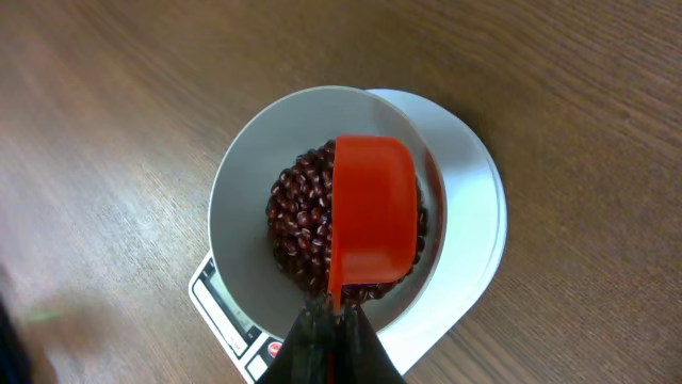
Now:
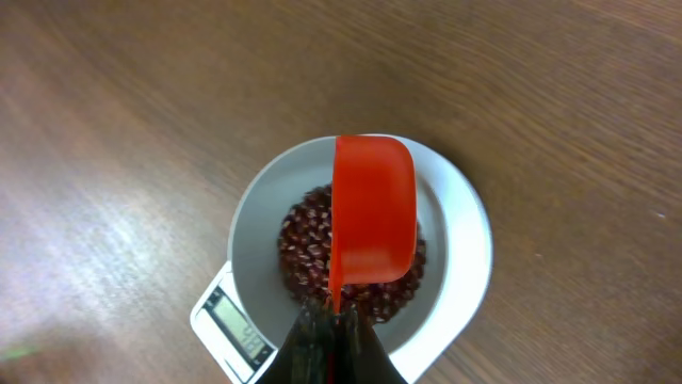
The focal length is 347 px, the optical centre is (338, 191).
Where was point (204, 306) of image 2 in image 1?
[200, 277]
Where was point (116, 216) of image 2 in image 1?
[121, 185]
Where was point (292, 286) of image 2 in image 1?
[281, 257]
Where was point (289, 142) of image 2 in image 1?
hidden
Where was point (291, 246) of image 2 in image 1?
[280, 214]
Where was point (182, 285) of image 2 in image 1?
[183, 255]
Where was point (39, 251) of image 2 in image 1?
[54, 219]
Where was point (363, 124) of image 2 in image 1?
[368, 82]
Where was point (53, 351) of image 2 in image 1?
[68, 315]
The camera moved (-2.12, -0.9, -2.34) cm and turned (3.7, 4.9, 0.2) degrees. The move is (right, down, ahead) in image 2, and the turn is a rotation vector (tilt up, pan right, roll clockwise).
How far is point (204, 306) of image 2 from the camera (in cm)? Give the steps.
In image 1: (200, 277)
Lens distortion: small
Corrected for the turn = (200, 277) rotated by (-3.7, -4.9, -0.2) degrees = (162, 306)
Parallax in x = 162 - 204 = -42 px
Pixels from centre = 162 - 338 = -176 px
Depth = (focal length * move right - pixels from centre * move ahead) / parallax = (347 * (-2.12) - (-176) * (-2.34)) / (-42) = (-735.64 - 411.84) / (-42) = -1147.48 / (-42) = 27.3 cm
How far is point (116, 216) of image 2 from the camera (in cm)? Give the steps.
In image 1: (121, 185)
Lens distortion: small
Corrected for the turn = (121, 185) rotated by (-3.7, -4.9, -0.2) degrees = (77, 209)
Parallax in x = 77 - 116 = -39 px
Pixels from centre = 77 - 338 = -261 px
Depth = (focal length * move right - pixels from centre * move ahead) / parallax = (347 * (-2.12) - (-261) * (-2.34)) / (-39) = (-735.64 - 610.74) / (-39) = -1346.38 / (-39) = 34.5 cm
